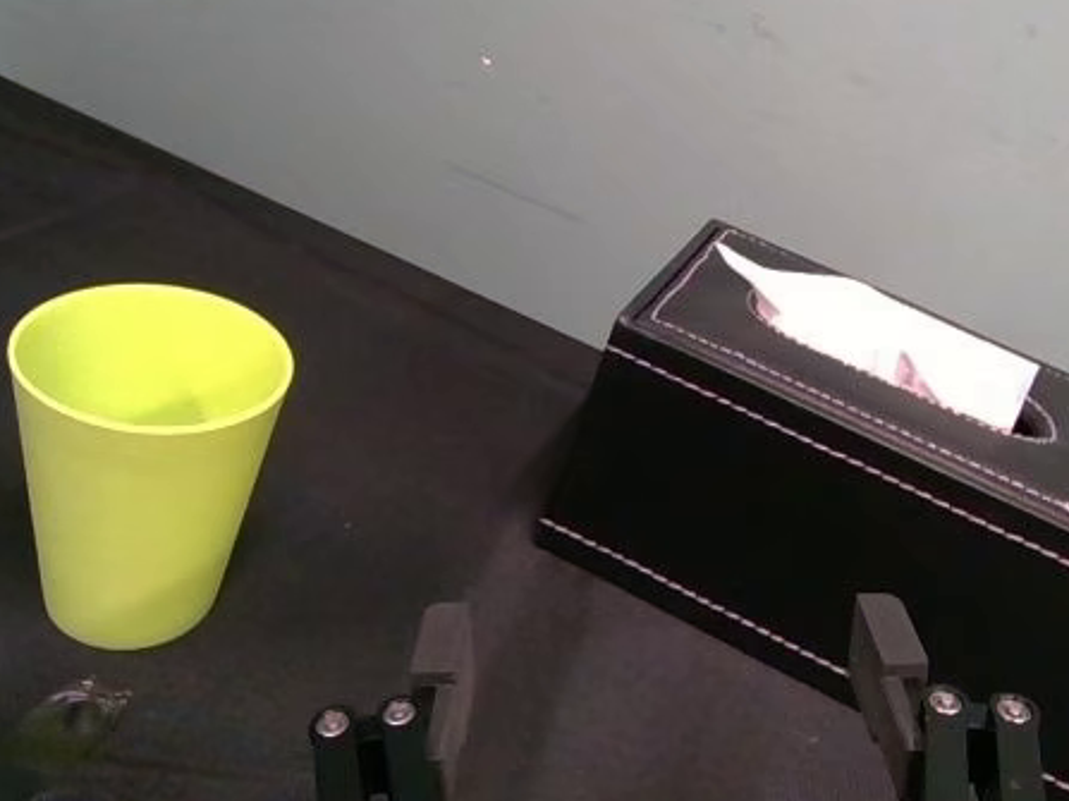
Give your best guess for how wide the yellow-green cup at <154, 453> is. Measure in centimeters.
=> approximately 5.5 cm
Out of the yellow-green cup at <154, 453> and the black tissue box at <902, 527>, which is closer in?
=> the yellow-green cup
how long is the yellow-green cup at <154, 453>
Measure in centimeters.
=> approximately 9.5 cm
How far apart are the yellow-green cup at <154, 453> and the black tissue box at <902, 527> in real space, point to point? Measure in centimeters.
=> approximately 20.8 cm
